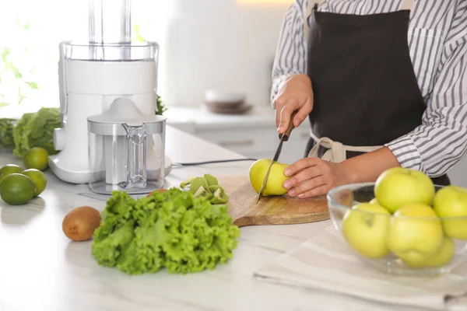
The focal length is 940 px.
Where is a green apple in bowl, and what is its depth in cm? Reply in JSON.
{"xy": [415, 233], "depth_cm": 127.4}
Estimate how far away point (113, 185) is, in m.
1.790
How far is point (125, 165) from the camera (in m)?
1.784
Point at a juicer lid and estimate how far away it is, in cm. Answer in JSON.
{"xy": [124, 117], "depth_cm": 178.1}
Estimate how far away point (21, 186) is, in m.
1.681
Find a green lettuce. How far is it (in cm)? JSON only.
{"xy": [163, 233], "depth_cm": 135.5}
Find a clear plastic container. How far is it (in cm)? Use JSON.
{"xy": [126, 150], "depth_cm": 177.4}
